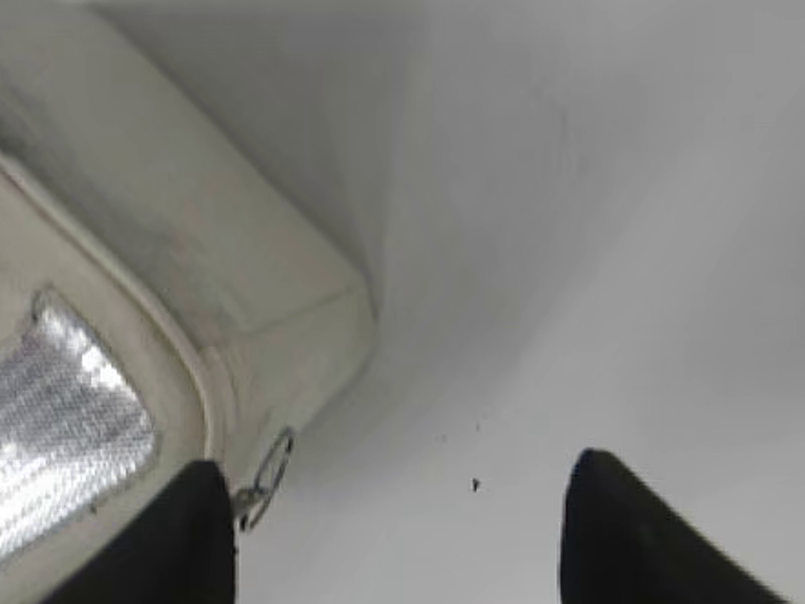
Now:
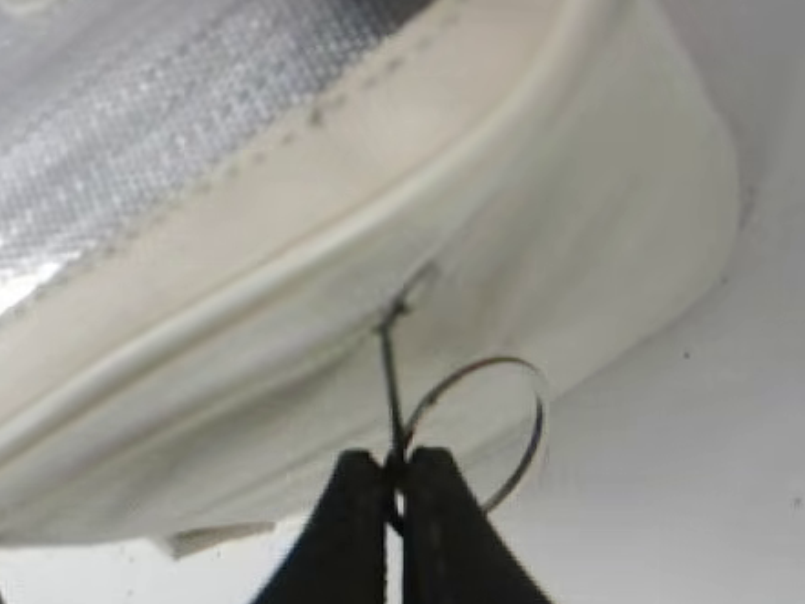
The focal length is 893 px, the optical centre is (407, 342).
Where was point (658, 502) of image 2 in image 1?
[381, 482]
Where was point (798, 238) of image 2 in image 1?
[424, 313]
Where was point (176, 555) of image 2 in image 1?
hidden
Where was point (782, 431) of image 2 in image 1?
[439, 427]
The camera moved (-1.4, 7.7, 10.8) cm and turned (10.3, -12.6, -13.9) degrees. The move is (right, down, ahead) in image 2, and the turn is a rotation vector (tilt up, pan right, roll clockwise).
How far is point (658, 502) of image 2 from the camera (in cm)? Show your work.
In image 1: (381, 482)
Lens distortion: small
Corrected for the turn = (381, 482) rotated by (-10.3, 12.6, 13.9) degrees = (526, 669)
Shift in y = 669 − 502 = 167 px
Pixels from centre = 669 − 342 = 327 px
Depth = (focal length × move down − pixels from centre × move ahead) ÷ shift = (893 × 7.7 − 327 × 10.8) ÷ 167 = (6876.1 − 3531.6) ÷ 167 = 3344.5 ÷ 167 = 20.0 cm
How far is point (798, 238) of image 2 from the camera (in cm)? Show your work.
In image 1: (424, 313)
Lens distortion: small
Corrected for the turn = (424, 313) rotated by (-10.3, 12.6, 13.9) degrees = (611, 505)
Shift in y = 505 − 238 = 267 px
Pixels from centre = 505 − 342 = 163 px
Depth = (focal length × move down − pixels from centre × move ahead) ÷ shift = (893 × 7.7 − 163 × 10.8) ÷ 267 = (6876.1 − 1760.4) ÷ 267 = 5115.7 ÷ 267 = 19.2 cm
